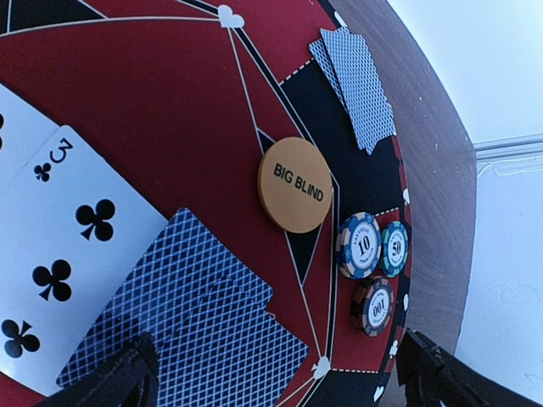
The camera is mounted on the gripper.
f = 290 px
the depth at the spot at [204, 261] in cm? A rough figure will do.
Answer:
11
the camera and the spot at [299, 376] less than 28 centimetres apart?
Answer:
Yep
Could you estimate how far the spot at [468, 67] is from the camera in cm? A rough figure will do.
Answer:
33
